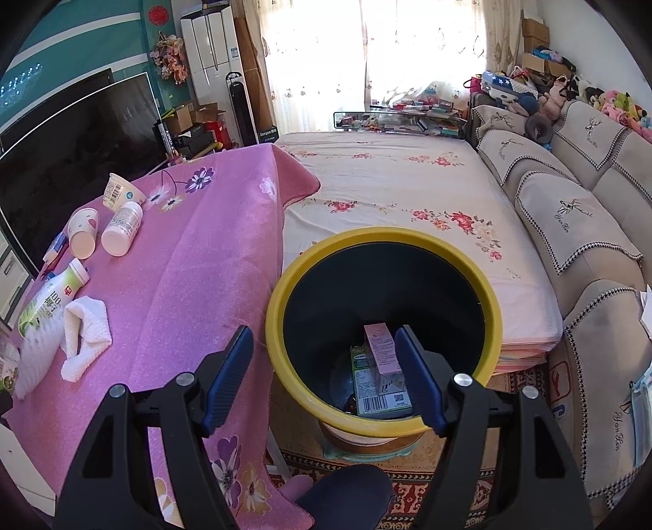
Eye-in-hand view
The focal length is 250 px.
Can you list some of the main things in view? Bin, boxes, cups, bottles, white cloth, TV, sofa, stuffed toys
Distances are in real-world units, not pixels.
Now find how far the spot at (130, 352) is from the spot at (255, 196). ~0.233 m
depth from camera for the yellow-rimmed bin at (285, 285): ~0.257 m
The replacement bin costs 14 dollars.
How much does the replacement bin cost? 14 dollars
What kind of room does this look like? It looks like a living room in a home.
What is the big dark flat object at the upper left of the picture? It is a flat-screen television.
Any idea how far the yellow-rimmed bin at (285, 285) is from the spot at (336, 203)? ~1.018 m
